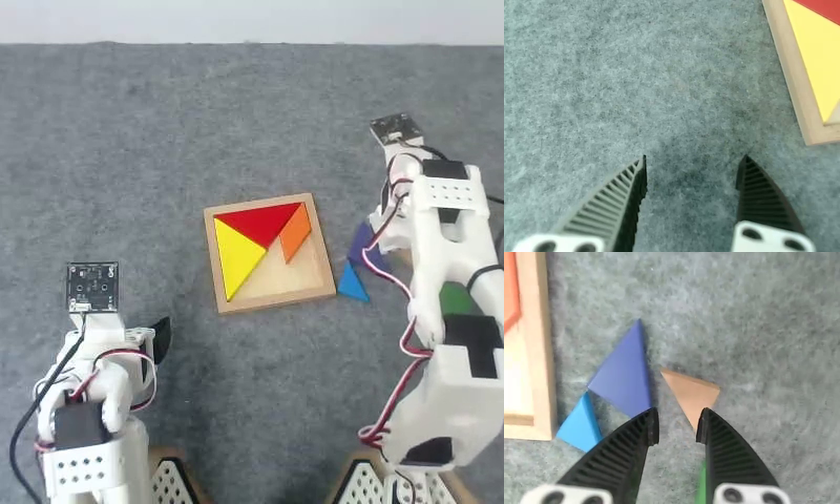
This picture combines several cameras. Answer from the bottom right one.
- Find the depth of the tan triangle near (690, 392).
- 5.6 inches.
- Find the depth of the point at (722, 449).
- 3.8 inches.
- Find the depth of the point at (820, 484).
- 6.6 inches.
